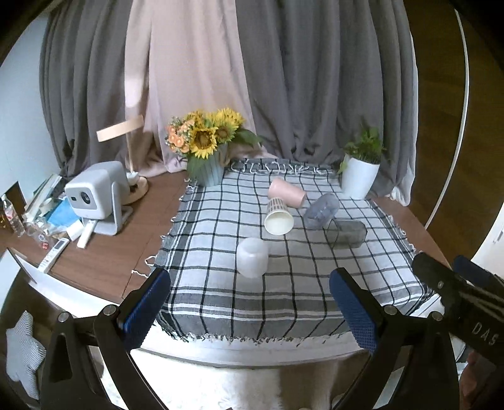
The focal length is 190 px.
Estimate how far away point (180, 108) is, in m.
0.602
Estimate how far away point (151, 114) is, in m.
0.643
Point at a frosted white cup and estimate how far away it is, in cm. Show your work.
Pixel: (252, 254)
Endpoints: (252, 237), (252, 278)
Apparent span = 278 - 237 = 41 px
Physical span ~ 8.3 cm
Distance = focal length * physical span / apparent span = 190 * 8.3 / 41 = 38.5 cm
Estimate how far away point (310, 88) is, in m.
0.581
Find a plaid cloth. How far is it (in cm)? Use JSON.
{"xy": [210, 299], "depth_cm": 33.6}
